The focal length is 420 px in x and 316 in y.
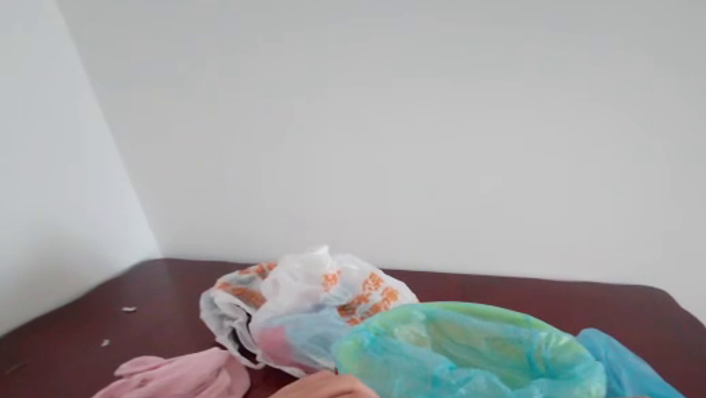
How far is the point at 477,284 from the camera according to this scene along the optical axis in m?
1.12

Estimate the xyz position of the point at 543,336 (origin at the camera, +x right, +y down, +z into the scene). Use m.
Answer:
(0.196, 0.182, 0.385)

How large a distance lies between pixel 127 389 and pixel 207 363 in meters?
0.10

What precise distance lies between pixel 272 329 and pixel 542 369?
1.322 ft

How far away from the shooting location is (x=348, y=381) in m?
0.29

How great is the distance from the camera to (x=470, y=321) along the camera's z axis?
0.43m

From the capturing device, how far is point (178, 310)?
1096mm

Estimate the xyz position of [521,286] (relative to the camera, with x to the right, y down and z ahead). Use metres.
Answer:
(0.444, 0.295, 1.045)

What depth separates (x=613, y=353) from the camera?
1.875 feet

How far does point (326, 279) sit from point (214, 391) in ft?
0.85

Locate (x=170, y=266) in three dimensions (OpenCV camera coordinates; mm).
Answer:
(-510, 260, 1282)

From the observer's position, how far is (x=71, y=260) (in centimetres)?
94.3

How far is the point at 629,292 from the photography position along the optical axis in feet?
3.06

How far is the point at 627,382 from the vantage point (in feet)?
1.64

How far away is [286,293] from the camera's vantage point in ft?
2.17
